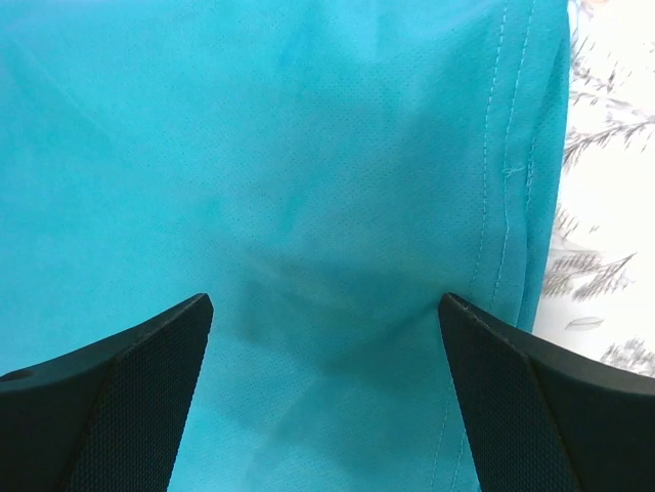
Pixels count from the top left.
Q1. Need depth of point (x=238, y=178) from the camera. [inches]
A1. It's roughly 6.8 in from the lens.

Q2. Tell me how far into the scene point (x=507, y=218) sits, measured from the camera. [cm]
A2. Depth: 14.4 cm.

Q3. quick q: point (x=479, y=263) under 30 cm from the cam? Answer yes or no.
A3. yes

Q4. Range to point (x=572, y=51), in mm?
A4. Its depth is about 136 mm.

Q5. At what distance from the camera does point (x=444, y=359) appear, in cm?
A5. The depth is 15.5 cm.

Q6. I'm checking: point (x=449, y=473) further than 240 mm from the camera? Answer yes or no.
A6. no

